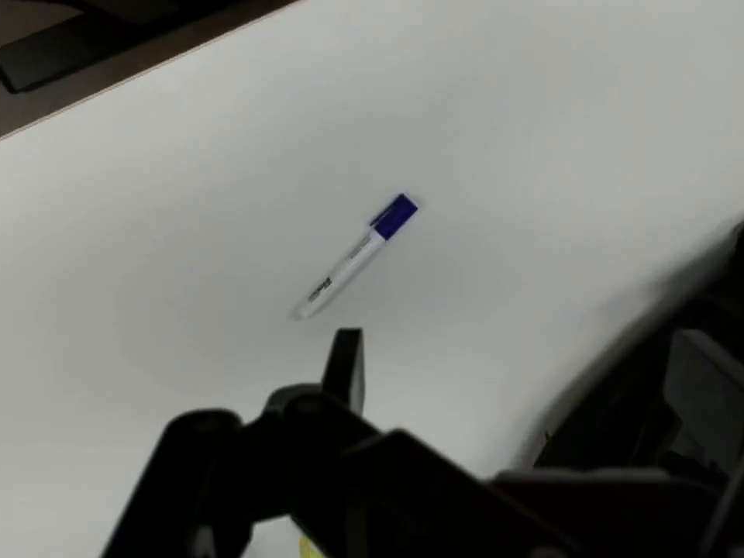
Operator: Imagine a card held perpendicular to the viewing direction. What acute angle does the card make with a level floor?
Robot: 20°
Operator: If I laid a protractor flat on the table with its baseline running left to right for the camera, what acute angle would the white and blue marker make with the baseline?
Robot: 47°
